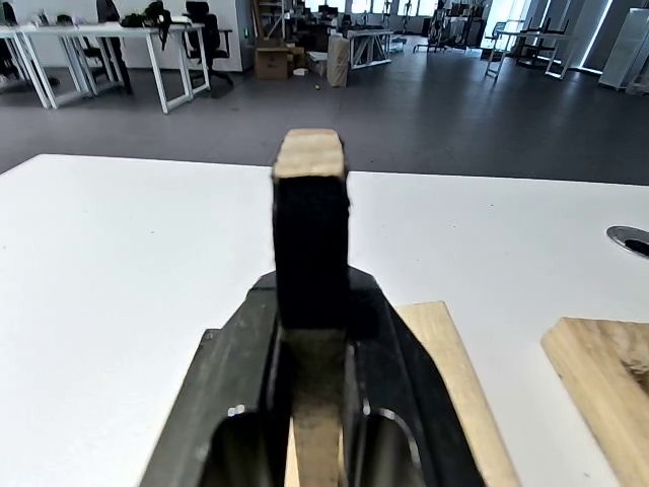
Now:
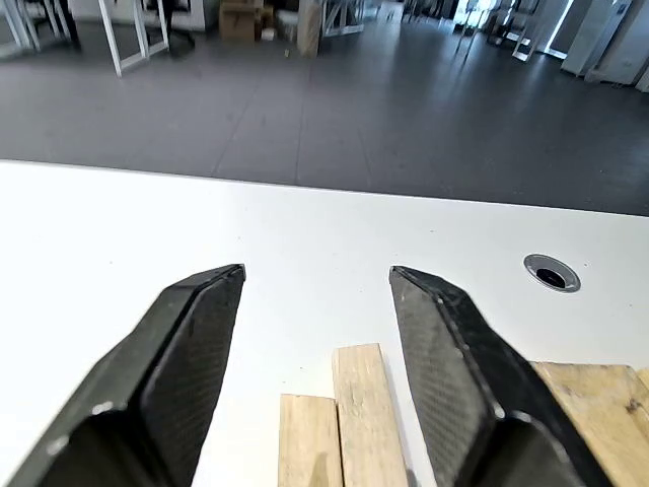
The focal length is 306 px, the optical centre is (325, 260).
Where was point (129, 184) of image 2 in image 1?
[175, 169]
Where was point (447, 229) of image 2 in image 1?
[510, 203]
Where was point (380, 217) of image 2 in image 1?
[432, 193]
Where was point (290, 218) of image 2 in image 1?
hidden
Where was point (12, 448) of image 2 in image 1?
[38, 406]
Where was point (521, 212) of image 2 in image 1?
[593, 188]
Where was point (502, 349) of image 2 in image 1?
on the gripper
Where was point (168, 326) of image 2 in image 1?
on the gripper
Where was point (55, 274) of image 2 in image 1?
[101, 243]
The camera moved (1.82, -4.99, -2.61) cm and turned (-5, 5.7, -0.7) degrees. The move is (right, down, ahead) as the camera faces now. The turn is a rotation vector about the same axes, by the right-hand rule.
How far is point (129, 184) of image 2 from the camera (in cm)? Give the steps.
Match in image 1: (175, 169)
Lens distortion: small
With the camera's turn undone = (175, 169) rotated by (5, -5.7, 0.7) degrees = (131, 131)
Shift in y = 131 - 184 = -53 px
Pixels from centre = 131 - 260 = -129 px
Depth = (focal length * move down - pixels from centre * move ahead) / shift = (306 * (-4.99) - (-129) * (-2.61)) / (-53) = (-1526.94 - 336.69) / (-53) = -1863.63 / (-53) = 35.2 cm
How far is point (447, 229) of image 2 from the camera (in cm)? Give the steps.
Match in image 1: (510, 203)
Lens distortion: small
With the camera's turn undone = (510, 203) rotated by (5, -5.7, 0.7) degrees = (475, 181)
Shift in y = 181 - 229 = -48 px
Pixels from centre = 181 - 260 = -79 px
Depth = (focal length * move down - pixels from centre * move ahead) / shift = (306 * (-4.99) - (-79) * (-2.61)) / (-48) = (-1526.94 - 206.19) / (-48) = -1733.13 / (-48) = 36.1 cm
